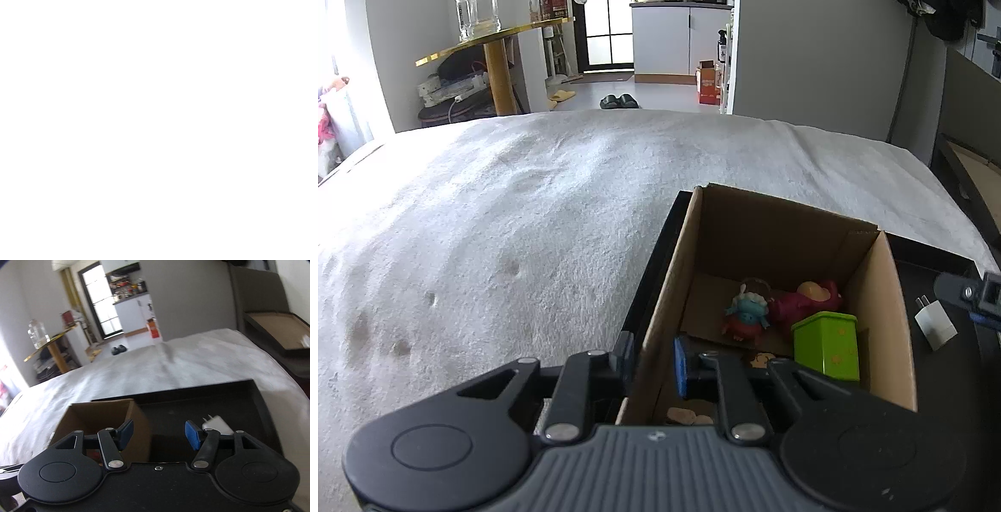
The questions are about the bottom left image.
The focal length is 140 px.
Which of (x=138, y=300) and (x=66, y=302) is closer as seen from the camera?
(x=66, y=302)

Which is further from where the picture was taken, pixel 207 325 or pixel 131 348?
pixel 131 348

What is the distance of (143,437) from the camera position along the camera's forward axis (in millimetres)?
202

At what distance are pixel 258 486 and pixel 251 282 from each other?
2.748 feet

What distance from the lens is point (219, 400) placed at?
0.897 ft

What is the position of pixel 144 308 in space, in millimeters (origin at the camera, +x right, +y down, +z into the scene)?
(-244, -1360, 2248)

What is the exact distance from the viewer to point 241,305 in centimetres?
53.0

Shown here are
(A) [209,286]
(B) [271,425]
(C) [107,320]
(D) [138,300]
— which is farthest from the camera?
(C) [107,320]

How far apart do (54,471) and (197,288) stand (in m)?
1.538

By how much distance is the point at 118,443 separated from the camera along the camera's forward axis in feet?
0.290

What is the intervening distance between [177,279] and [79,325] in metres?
2.203

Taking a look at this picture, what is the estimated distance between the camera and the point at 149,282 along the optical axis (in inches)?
43.62

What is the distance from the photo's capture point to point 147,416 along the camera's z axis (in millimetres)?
297

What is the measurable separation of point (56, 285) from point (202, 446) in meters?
2.474

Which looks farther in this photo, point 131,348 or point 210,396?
point 131,348

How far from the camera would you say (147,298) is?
2.134 m

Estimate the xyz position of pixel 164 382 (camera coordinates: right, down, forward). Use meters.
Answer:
(0.016, -0.014, 0.396)

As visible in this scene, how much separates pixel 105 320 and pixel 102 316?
118mm

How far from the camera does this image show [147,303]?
2.181 m

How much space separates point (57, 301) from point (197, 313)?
188.5cm

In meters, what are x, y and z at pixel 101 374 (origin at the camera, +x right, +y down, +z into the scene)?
(-0.232, -0.052, 0.556)

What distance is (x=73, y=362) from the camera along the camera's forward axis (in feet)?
5.059

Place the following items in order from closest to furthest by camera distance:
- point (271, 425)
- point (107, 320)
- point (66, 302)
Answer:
point (271, 425) → point (66, 302) → point (107, 320)
